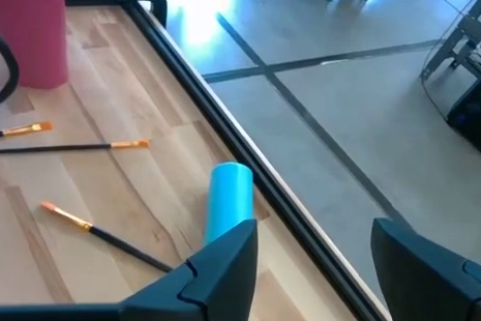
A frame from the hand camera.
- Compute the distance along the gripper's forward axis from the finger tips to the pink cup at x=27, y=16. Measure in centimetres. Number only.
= 27.8
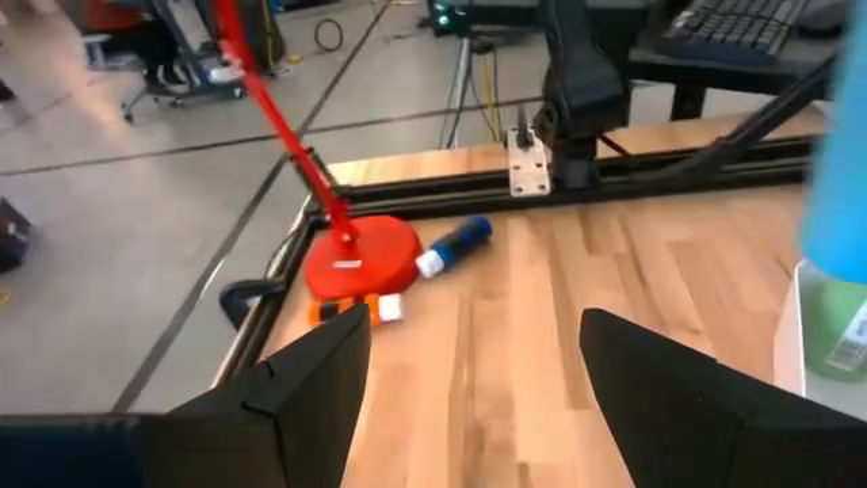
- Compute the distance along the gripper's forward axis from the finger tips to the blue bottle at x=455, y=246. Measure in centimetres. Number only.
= 38.2
